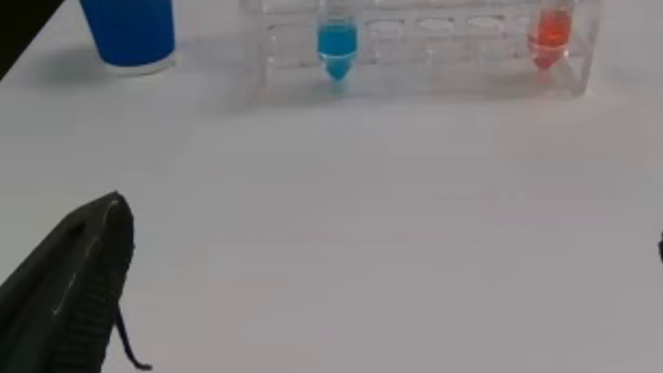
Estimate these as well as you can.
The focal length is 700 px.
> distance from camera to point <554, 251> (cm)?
about 36.3 cm
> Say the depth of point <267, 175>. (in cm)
about 42.7 cm
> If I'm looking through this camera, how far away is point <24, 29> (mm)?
about 2462 mm
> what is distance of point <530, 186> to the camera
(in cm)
about 40.9 cm
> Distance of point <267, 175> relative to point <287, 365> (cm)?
about 14.9 cm
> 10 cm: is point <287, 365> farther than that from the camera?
yep
